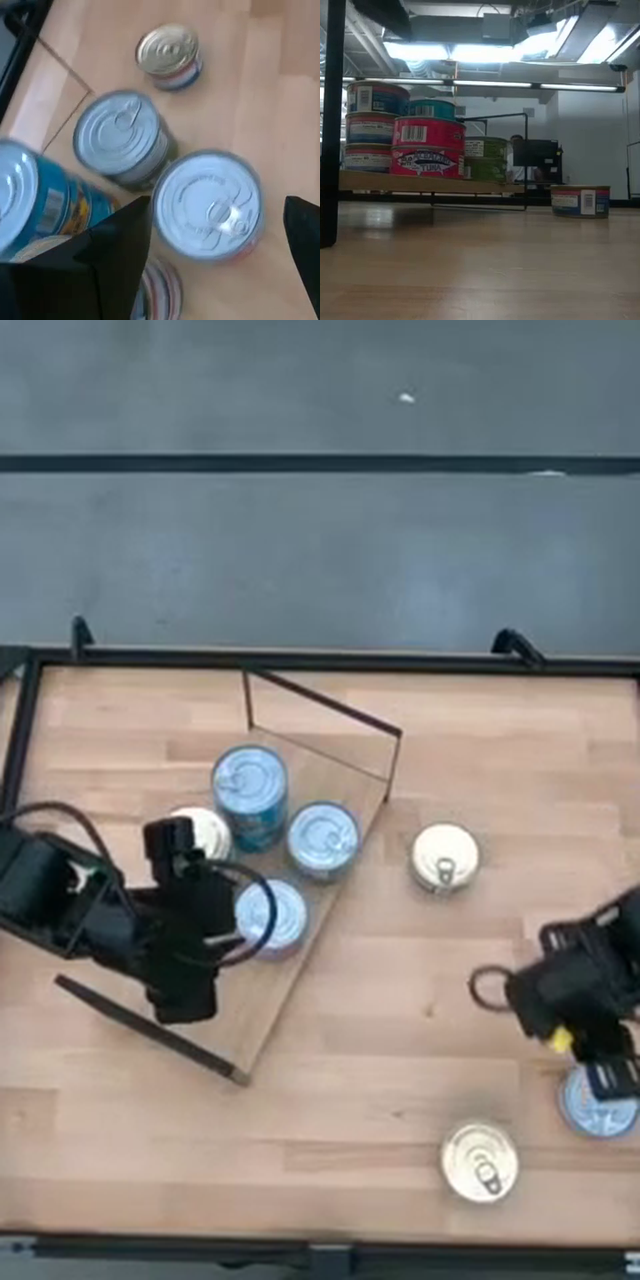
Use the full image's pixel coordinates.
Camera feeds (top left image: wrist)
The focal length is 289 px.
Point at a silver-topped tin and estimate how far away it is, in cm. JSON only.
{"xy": [207, 207], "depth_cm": 19.7}
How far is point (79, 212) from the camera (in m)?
0.224
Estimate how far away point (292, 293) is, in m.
0.233
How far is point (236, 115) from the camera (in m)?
0.357
